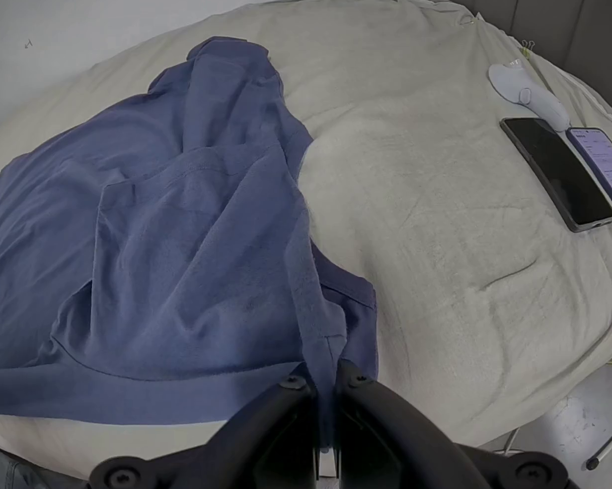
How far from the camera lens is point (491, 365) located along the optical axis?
141 mm

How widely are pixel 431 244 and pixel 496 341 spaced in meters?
0.08

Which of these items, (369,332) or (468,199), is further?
(468,199)

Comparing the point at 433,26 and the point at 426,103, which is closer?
the point at 426,103

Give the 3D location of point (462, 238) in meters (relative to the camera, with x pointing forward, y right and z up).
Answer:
(0.187, 0.115, 0.004)

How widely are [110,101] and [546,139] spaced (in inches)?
26.48

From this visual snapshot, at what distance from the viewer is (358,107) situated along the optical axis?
0.898ft

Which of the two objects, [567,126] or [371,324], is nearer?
[371,324]

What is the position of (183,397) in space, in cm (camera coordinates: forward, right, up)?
(14.7, -7.7, -9.3)

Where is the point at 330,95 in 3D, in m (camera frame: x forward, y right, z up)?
(0.292, 0.025, 0.170)

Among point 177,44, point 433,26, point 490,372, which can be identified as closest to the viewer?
point 490,372

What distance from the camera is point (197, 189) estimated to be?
0.20 metres

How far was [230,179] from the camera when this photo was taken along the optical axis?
0.679 ft

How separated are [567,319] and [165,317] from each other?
27.9 centimetres

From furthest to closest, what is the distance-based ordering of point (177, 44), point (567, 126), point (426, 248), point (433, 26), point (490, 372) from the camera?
point (177, 44), point (433, 26), point (567, 126), point (426, 248), point (490, 372)

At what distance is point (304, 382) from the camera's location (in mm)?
88

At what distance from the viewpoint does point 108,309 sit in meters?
0.17

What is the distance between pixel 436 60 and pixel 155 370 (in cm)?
48.0

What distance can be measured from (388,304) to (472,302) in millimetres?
58

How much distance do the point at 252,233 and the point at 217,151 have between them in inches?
3.58

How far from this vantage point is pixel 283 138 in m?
0.25

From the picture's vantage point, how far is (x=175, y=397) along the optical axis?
0.485ft

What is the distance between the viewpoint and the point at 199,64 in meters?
0.30
